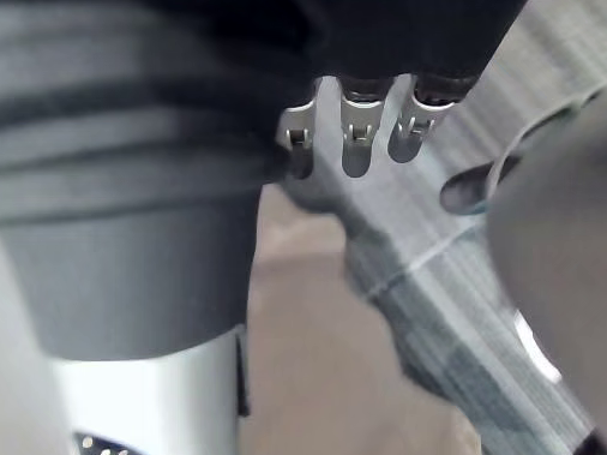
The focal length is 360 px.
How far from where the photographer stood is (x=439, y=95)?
11.9 cm

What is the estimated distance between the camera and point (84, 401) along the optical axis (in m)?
0.060

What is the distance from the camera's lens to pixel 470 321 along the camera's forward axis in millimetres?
571

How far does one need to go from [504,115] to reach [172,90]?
1.994 feet

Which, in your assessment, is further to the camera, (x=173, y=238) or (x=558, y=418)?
(x=558, y=418)

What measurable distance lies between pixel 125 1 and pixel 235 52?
0.013 metres

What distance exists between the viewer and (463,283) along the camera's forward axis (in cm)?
57.3

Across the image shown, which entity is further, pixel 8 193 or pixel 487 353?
pixel 487 353

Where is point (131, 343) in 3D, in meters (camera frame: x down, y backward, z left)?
(0.018, -0.056, 0.027)

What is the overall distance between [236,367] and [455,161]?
1.908 feet

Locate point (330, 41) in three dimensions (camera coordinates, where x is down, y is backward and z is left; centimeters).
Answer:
(-4.0, -8.0, -0.6)

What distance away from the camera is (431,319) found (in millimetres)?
597

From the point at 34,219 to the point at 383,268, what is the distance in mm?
601

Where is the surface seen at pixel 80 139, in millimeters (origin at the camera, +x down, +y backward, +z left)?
(-11, -48, 29)

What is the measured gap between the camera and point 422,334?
605 millimetres

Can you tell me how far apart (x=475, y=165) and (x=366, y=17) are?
0.550 metres

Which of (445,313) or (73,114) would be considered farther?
(445,313)

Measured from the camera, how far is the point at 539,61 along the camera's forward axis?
0.526m

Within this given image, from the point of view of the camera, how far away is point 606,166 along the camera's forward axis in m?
0.119

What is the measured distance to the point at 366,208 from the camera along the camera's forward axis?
626mm

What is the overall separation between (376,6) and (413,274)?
1.857ft
